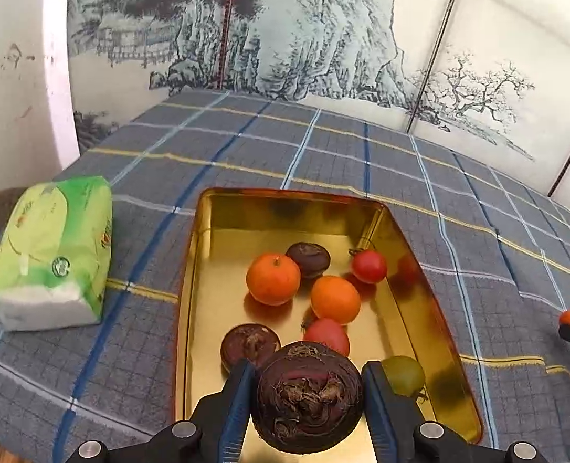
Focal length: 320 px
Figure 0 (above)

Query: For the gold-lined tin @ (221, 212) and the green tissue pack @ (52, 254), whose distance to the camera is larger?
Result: the gold-lined tin
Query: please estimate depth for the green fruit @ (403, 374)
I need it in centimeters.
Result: 18.1cm
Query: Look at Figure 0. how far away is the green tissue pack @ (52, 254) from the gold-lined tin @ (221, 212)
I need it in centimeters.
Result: 15.5cm
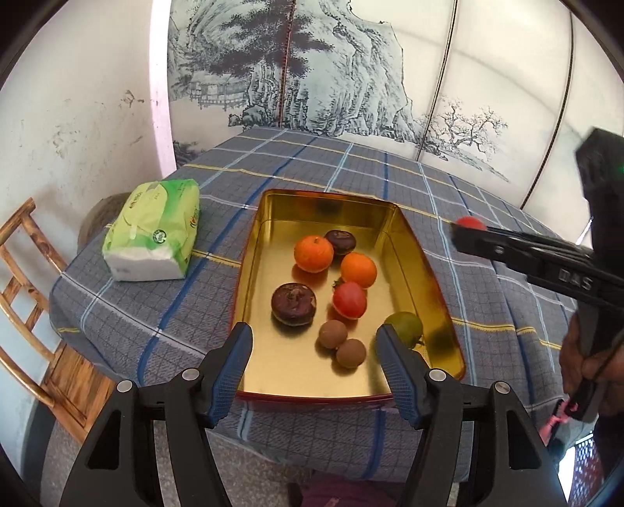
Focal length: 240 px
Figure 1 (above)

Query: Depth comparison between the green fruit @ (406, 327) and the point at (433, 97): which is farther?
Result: the point at (433, 97)
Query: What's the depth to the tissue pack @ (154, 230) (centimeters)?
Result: 20.8cm
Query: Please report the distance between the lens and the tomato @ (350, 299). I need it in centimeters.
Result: 21.0cm
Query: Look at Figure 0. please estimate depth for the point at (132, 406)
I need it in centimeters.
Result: 16.9cm
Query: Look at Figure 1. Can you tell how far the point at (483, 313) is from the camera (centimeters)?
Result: 24.9cm
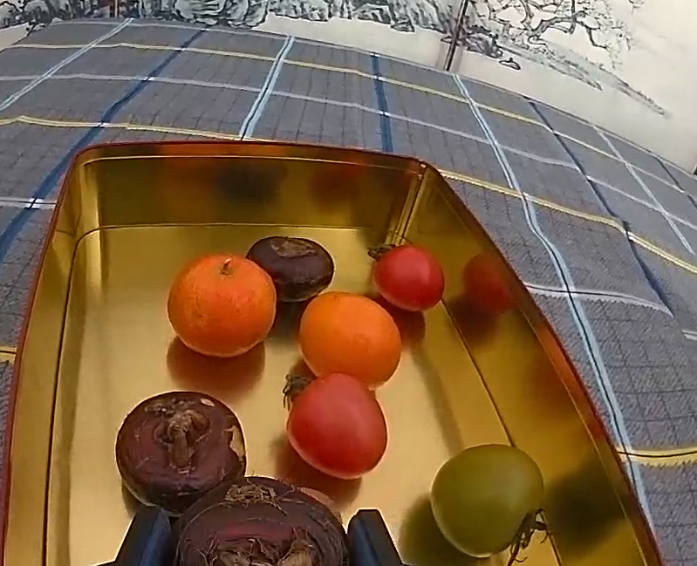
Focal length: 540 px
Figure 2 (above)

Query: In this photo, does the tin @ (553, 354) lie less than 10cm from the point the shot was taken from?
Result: no
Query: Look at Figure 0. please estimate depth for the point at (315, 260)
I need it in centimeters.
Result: 26.6cm
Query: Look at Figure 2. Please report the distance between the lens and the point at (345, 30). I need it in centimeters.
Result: 72.5cm
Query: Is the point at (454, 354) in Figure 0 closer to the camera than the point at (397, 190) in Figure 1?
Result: yes
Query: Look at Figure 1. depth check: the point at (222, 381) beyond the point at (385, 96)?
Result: no
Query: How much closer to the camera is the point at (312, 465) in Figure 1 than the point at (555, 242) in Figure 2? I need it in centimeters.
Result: 22.3cm
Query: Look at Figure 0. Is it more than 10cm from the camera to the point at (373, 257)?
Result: yes
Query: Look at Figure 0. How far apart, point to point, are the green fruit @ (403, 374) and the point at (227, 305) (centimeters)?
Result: 14.1cm
